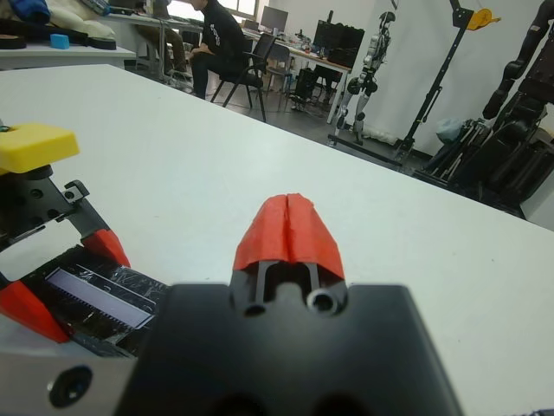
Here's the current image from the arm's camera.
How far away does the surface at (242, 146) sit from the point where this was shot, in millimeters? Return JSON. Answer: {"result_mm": 516}
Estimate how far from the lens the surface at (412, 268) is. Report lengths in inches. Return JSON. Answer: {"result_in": 13.0}
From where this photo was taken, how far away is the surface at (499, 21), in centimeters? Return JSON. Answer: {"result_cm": 236.5}
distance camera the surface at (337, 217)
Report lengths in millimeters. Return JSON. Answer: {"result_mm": 383}
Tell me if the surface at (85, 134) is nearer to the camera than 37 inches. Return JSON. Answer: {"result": true}
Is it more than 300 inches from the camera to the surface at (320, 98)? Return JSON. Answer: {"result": false}
